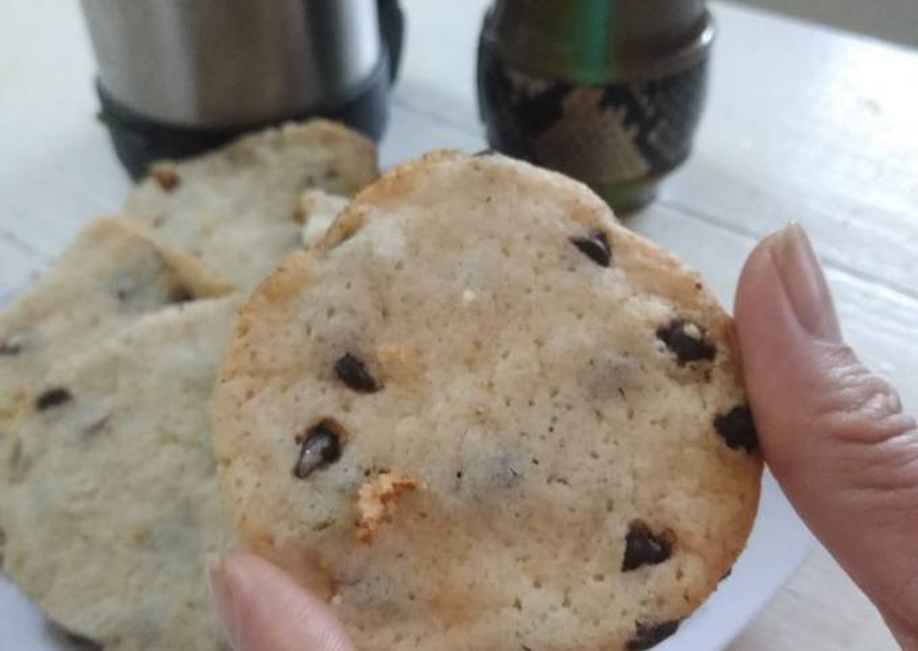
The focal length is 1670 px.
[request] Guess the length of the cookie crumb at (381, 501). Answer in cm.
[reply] 1.0
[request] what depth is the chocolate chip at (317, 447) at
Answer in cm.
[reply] 22.0
